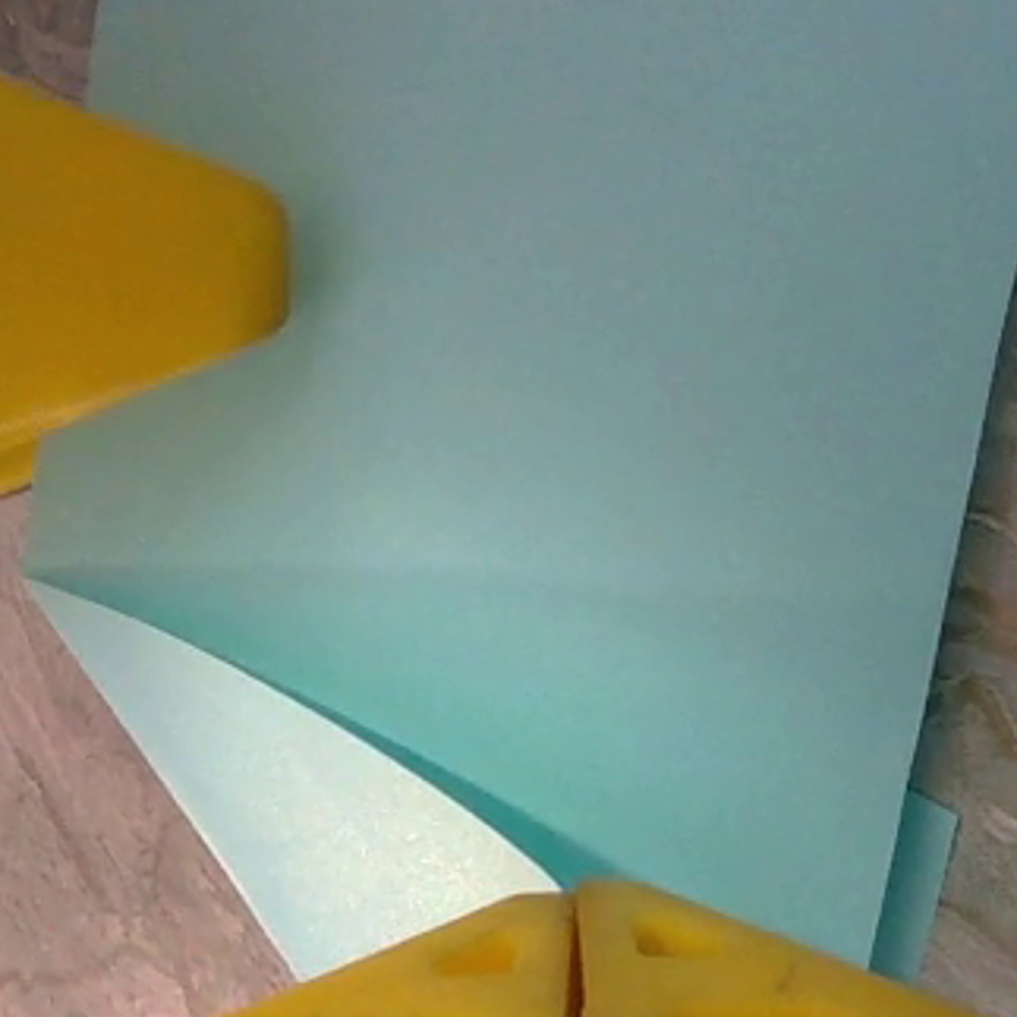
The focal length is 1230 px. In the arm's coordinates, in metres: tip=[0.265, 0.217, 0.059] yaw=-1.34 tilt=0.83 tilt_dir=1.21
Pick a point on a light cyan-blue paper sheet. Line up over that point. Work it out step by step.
Light cyan-blue paper sheet: pixel (628, 51)
Spot straight below the gripper: (861, 816)
Gap right in the picture ≈ -0.025 m
Gap up in the picture ≈ 0.083 m
Picture right, in the arm's axes = (cos(yaw), sin(yaw)) = (cos(-1.34), sin(-1.34)) = (0.229, -0.973)
Picture up, in the arm's axes = (-sin(yaw), cos(yaw)) = (0.973, 0.229)
Move = gap right × picture right + gap up × picture up = -0.025 × (0.229, -0.973) + 0.083 × (0.973, 0.229) = (0.075, 0.043) m
New position = tip + move = (0.265, 0.217) + (0.075, 0.043) = (0.340, 0.260) m
Length of the move = √(0.075² + 0.043²) = 0.086 m
Lined up to begin with (within 0.02 m)? 0.086 ≥ 0.02, so no
